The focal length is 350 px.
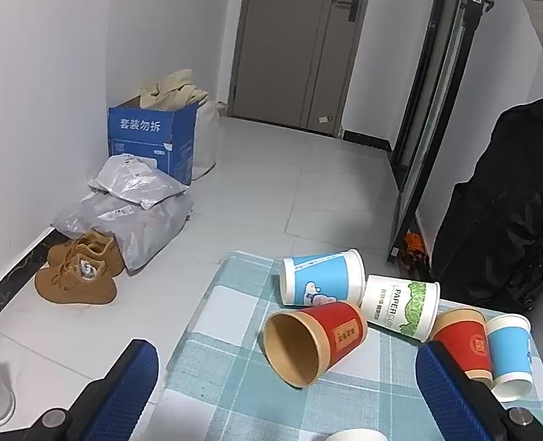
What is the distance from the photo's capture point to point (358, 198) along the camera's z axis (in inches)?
63.88

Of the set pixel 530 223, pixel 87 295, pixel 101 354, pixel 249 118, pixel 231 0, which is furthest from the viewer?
pixel 249 118

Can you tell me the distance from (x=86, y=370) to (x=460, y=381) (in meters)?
0.814

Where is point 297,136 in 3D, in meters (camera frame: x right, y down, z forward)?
(0.175, -0.570, 2.297)

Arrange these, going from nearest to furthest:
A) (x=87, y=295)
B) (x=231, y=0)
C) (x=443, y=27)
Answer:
(x=87, y=295) → (x=443, y=27) → (x=231, y=0)

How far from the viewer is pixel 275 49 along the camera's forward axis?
87.68 inches

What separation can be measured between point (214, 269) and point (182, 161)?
48.9cm

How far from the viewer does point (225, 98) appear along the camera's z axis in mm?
2434

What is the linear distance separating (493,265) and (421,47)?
1.924 meters

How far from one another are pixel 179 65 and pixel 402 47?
1.448 m

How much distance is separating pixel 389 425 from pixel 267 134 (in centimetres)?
212.9

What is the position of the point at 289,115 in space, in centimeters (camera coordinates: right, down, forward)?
(12.6, -76.9, 244.6)

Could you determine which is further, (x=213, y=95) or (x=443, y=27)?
(x=213, y=95)

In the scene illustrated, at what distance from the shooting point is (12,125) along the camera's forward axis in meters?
0.699

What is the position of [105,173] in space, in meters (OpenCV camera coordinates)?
(-0.579, -0.173, 1.107)

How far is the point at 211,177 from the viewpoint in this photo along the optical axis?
1579 millimetres

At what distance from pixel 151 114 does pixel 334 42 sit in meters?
1.549

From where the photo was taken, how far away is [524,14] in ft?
2.106

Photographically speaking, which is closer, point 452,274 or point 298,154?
point 452,274

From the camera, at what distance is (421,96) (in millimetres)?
1891

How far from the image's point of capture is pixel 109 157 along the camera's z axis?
3.989 feet

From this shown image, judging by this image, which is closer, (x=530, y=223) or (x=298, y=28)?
(x=530, y=223)

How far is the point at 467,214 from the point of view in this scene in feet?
1.962
